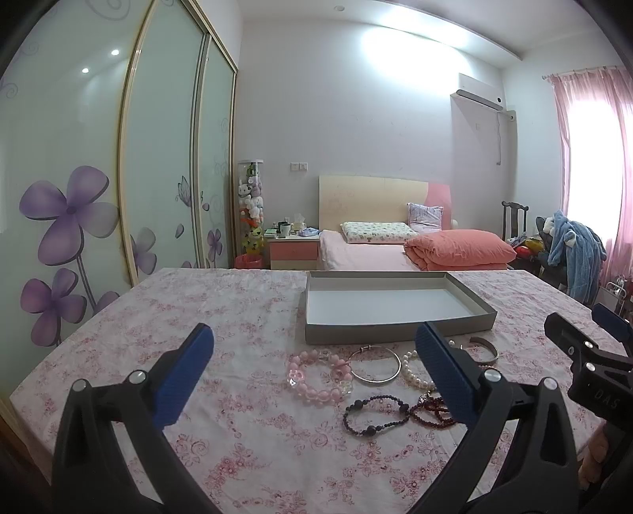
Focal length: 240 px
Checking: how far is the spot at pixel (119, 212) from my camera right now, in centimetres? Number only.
72.1

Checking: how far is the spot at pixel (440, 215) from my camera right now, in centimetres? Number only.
233.8

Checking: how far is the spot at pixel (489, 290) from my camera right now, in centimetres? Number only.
48.7

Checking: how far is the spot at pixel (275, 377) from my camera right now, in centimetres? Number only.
26.3

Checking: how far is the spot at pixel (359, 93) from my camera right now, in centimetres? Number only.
211.2

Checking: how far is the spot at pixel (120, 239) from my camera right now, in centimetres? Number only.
74.2

